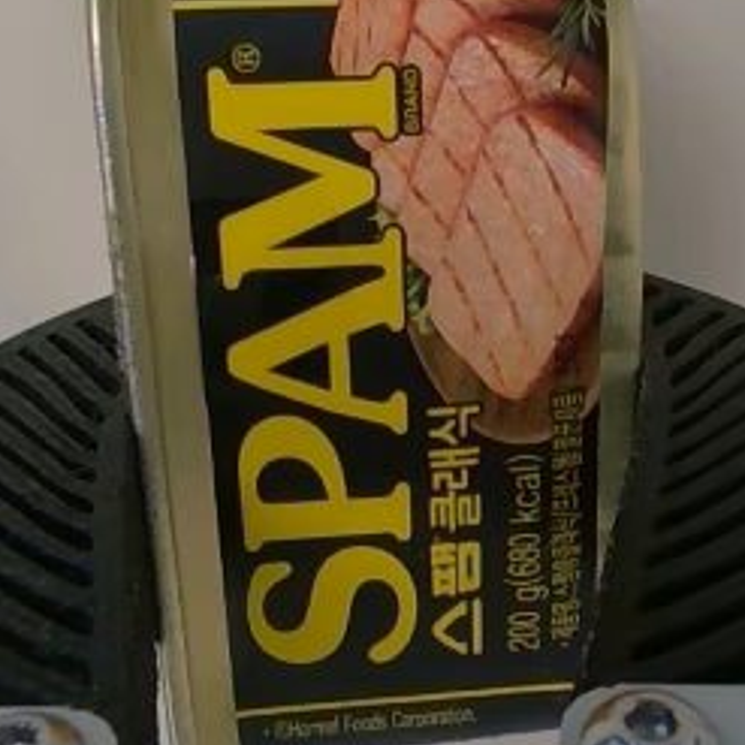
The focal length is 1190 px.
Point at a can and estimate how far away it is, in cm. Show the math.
Pixel: (369, 122)
Edges: (121, 346), (638, 304)
Span in the image = sqrt((638 - 121)^2 + (346 - 304)^2) = 519 px
Real span ≈ 4.5 cm
Depth = focal length * real span / span in the image = 1190 * 4.5 / 519 = 10.3 cm
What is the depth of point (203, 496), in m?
0.103
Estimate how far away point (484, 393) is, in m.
0.105
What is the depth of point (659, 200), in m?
0.183
